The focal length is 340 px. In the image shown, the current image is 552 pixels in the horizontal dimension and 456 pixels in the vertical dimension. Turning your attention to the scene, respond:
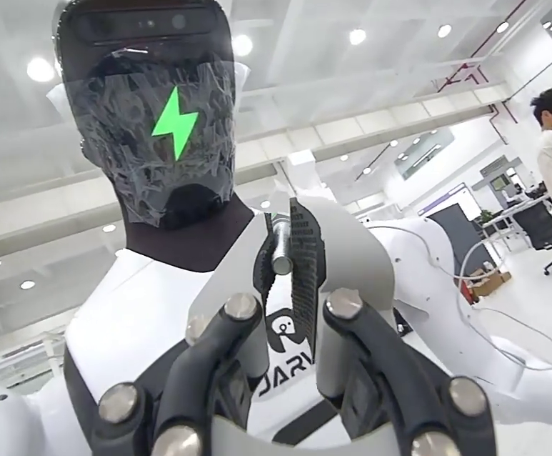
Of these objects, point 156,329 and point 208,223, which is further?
point 208,223

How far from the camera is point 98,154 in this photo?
31.6cm

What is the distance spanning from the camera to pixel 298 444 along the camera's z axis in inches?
10.34

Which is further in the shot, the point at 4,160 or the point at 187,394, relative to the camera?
the point at 4,160

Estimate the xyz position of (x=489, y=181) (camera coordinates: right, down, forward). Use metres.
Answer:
(3.555, -0.775, 5.442)

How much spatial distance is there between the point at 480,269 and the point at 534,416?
14.311 ft

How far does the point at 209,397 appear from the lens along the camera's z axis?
2.74 inches

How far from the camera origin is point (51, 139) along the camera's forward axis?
369.0cm

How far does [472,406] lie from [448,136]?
6.957 meters

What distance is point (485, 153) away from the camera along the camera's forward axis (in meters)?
5.647

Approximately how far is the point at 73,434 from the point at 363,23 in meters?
4.847

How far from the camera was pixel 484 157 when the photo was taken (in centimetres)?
563.8

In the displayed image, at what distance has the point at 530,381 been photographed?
1.397ft

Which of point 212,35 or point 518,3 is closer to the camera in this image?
point 212,35

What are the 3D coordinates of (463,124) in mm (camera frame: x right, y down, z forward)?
(3416, -1911, 6028)

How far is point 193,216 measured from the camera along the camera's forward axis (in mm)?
357

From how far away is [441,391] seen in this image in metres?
0.069

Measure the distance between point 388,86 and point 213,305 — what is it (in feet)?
19.746

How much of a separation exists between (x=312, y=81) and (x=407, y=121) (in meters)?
1.958

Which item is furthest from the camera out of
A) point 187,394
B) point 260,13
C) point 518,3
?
point 518,3

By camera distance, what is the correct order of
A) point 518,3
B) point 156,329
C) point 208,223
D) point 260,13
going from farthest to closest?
point 518,3
point 260,13
point 208,223
point 156,329

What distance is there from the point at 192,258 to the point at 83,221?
4484 millimetres

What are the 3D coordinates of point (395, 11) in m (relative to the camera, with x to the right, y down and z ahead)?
(1.459, -2.730, 4.119)
